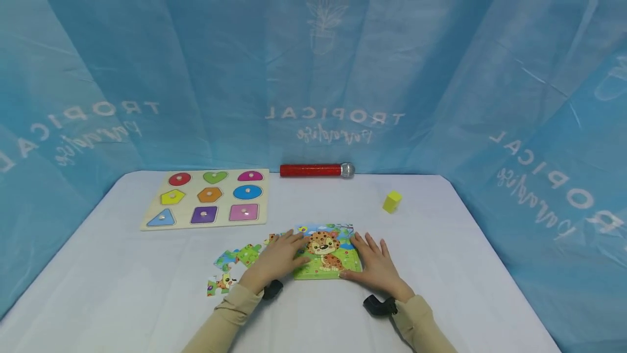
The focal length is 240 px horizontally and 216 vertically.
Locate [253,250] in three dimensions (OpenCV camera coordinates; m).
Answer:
(-0.150, 0.189, 0.540)

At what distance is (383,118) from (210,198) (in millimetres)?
522

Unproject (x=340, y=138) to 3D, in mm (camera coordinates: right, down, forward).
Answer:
(61, -122, 692)

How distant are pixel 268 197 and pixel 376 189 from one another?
32.7 centimetres

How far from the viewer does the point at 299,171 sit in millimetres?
728

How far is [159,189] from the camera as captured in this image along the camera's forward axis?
65.4 centimetres

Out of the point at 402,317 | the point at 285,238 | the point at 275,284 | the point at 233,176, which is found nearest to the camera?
the point at 402,317

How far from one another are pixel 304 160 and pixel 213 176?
273 mm

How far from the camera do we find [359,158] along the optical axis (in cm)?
74.7

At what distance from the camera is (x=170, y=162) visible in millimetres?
706

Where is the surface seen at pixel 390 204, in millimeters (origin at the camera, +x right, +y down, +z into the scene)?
(192, 88, 642)

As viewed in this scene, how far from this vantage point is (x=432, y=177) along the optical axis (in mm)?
804

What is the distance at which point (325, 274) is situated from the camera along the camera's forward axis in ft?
1.673

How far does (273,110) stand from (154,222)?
42.1 cm

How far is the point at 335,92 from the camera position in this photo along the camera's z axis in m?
0.593

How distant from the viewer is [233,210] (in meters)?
0.618

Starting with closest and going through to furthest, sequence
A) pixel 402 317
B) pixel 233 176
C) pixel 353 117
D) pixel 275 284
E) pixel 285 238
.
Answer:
pixel 402 317 → pixel 275 284 → pixel 285 238 → pixel 353 117 → pixel 233 176

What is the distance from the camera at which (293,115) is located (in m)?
0.629

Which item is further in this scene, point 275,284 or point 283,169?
point 283,169

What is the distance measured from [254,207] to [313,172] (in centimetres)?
21.4

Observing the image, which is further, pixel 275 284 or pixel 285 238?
pixel 285 238

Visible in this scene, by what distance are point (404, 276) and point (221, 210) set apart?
18.71 inches

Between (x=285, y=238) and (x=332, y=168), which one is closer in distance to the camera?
(x=285, y=238)
